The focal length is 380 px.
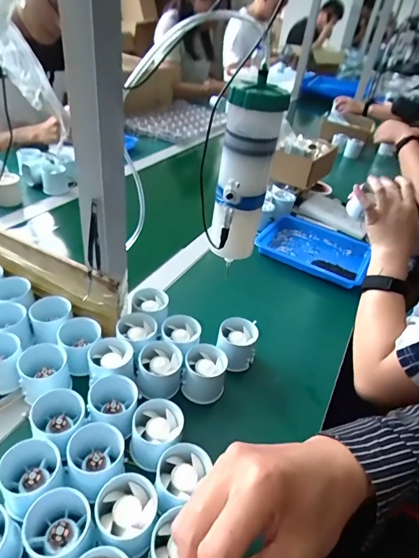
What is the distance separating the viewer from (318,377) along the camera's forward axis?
729 millimetres

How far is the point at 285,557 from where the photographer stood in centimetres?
21.5

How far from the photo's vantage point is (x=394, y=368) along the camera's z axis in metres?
0.485

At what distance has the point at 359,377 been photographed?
52.7cm

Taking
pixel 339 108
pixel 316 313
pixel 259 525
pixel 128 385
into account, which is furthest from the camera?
pixel 339 108

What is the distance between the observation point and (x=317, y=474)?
237 mm

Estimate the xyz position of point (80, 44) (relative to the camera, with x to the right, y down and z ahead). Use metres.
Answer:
(-0.114, -0.208, 0.333)

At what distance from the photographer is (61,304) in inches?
20.31

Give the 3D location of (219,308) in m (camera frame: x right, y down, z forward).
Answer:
(0.019, 0.058, 0.748)

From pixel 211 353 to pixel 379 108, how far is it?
75.72 inches

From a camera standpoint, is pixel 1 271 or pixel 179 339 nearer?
pixel 179 339

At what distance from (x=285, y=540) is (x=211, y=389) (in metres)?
0.236

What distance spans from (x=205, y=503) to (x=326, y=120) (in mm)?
1819

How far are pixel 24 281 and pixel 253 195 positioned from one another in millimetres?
355

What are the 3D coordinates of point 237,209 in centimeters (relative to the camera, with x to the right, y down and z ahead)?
(3.0, -7.5, 40.5)

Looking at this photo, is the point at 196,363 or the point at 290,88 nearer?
the point at 196,363

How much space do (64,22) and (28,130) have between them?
2.792ft

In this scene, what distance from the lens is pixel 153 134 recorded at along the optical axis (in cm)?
132.4

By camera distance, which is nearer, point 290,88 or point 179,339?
point 179,339

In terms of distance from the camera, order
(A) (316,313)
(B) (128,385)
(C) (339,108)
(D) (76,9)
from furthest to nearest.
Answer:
(C) (339,108)
(A) (316,313)
(B) (128,385)
(D) (76,9)

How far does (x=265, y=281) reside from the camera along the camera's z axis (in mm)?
720

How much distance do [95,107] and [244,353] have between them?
0.338m

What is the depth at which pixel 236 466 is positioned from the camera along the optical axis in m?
0.231
